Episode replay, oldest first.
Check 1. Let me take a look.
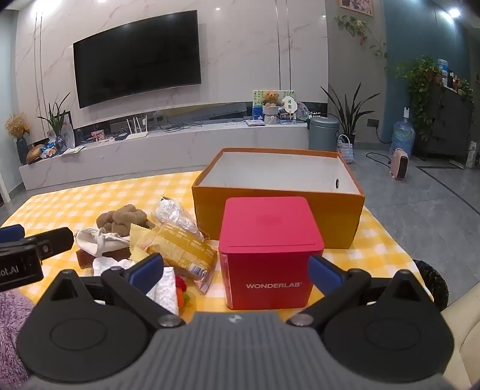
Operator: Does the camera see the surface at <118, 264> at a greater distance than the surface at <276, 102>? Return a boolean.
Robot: False
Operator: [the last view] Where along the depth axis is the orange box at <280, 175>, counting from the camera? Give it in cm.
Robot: 53.8 cm, roughly.
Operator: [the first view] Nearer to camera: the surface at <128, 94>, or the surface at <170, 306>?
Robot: The surface at <170, 306> is closest.
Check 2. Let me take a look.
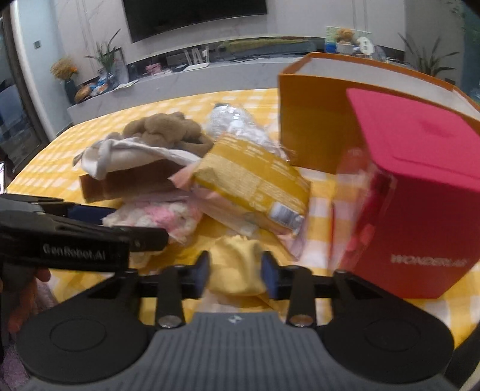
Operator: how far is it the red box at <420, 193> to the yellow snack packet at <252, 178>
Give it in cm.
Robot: Looks like 13.0 cm.
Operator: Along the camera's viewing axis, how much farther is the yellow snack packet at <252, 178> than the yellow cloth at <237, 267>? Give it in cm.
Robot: Depth difference is 4.9 cm.
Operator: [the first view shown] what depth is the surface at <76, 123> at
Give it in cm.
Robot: 173.9 cm or so.
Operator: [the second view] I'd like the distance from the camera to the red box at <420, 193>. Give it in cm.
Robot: Its depth is about 7.3 cm.
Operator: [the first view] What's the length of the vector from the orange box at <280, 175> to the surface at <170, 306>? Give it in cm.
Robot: About 39.4 cm apart.
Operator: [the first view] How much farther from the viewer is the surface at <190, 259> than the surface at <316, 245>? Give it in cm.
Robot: The surface at <190, 259> sits 9.3 cm further back.
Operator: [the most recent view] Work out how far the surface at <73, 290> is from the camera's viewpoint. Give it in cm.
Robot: Estimated at 17.5 cm.
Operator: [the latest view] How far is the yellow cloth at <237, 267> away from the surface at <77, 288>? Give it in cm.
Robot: roughly 17.8 cm
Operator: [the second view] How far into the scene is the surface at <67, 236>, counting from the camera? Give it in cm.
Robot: Maybe 8.6 cm.
